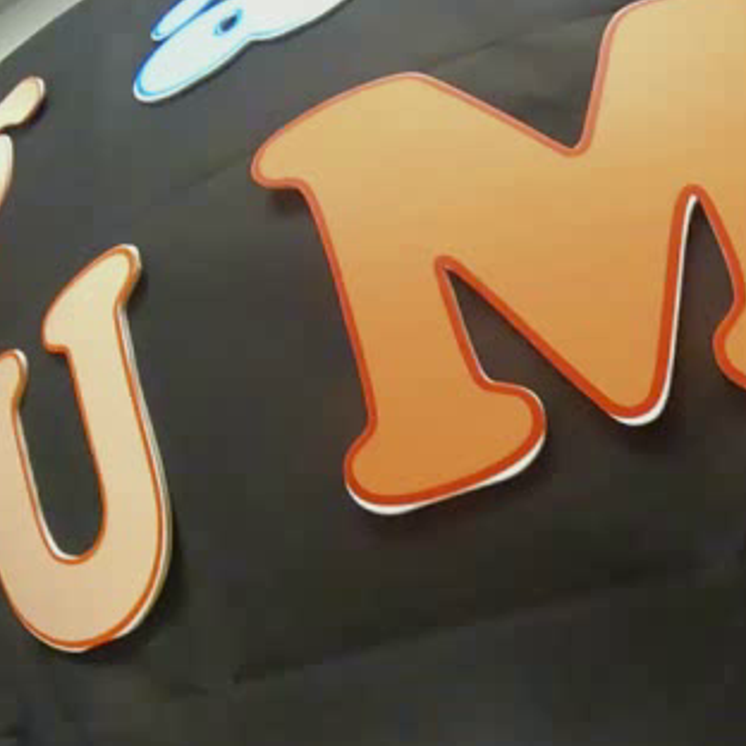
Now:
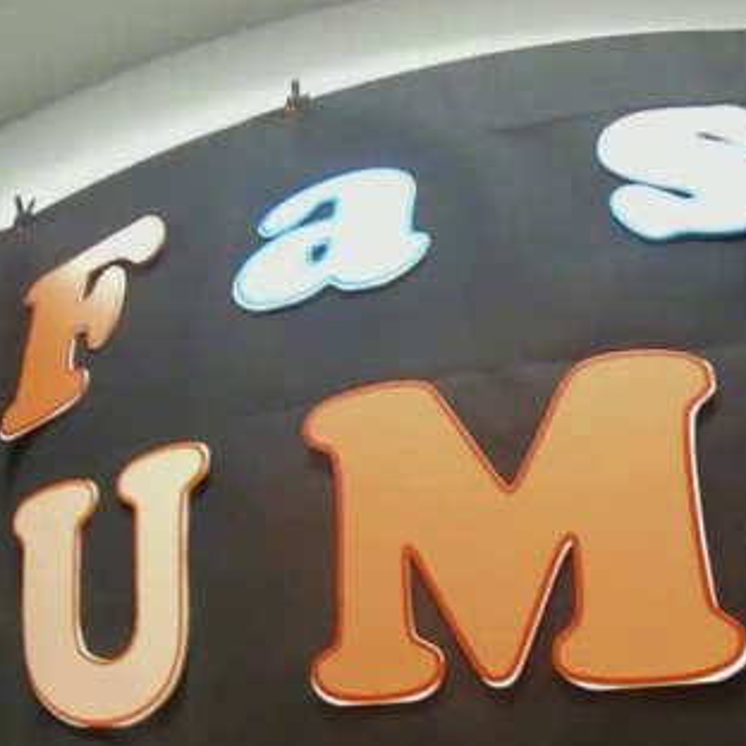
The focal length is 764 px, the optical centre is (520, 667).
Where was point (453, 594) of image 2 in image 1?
[530, 306]
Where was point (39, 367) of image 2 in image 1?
out of view
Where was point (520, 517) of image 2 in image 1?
[603, 180]
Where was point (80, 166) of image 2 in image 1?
out of view
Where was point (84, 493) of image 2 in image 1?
[12, 365]
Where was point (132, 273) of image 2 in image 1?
[17, 134]
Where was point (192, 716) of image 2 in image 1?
[202, 592]
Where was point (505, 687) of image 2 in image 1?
[651, 422]
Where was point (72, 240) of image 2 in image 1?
out of view
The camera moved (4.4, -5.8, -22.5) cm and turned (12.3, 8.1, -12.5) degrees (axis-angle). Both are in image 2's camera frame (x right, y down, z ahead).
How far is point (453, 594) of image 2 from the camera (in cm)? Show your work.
Match in image 1: (530, 306)
Lens distortion: too large to triangulate
Depth by eye ≈ 60.1 cm
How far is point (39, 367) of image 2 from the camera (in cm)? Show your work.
Match in image 1: out of view, so can't triangulate
Depth by eye ≈ 73.6 cm
